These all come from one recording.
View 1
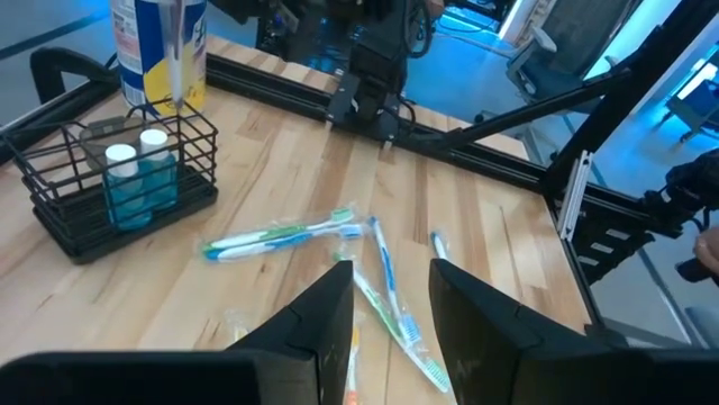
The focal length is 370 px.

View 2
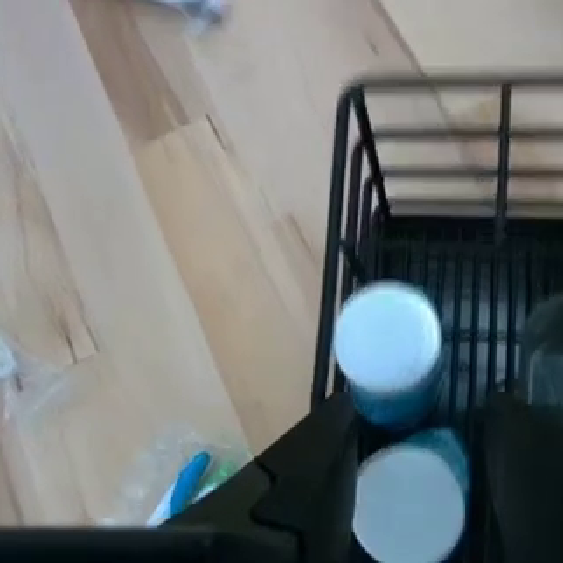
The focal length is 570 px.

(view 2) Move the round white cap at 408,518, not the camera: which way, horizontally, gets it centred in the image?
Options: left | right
left

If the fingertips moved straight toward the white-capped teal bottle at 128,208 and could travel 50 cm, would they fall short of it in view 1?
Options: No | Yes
No

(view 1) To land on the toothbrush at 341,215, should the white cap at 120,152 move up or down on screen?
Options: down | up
down

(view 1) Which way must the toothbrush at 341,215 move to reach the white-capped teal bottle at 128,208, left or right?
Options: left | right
left

